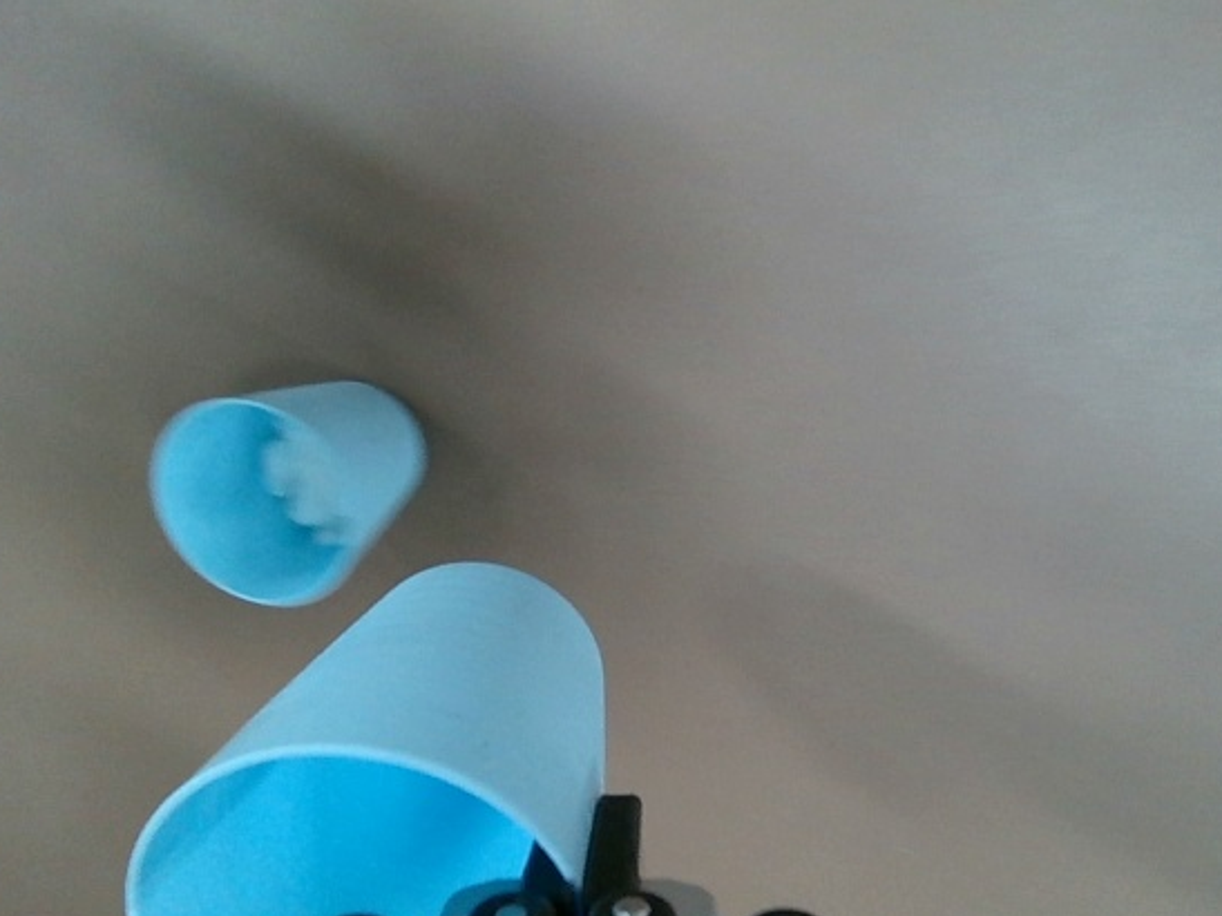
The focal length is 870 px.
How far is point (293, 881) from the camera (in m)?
0.166
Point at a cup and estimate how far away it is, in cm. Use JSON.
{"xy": [275, 485], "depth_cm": 34.0}
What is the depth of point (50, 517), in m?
0.411
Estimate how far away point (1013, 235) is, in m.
0.301
